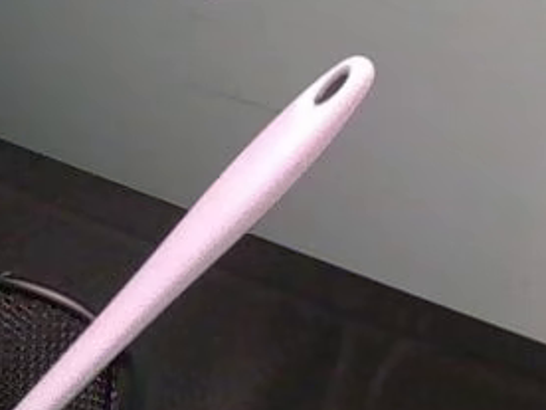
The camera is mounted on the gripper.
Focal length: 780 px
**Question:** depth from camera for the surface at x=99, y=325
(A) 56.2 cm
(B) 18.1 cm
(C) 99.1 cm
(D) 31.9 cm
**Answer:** B

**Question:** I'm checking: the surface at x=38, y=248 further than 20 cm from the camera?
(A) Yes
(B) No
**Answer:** A

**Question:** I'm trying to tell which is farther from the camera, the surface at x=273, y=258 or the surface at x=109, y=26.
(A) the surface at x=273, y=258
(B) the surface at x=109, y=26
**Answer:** B

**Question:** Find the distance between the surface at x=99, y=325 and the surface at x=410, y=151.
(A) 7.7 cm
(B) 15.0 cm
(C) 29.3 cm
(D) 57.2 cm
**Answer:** D

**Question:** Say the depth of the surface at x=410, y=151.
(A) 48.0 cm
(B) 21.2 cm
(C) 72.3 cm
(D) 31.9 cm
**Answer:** C

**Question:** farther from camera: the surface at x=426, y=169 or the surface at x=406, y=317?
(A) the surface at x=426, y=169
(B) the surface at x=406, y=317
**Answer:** A

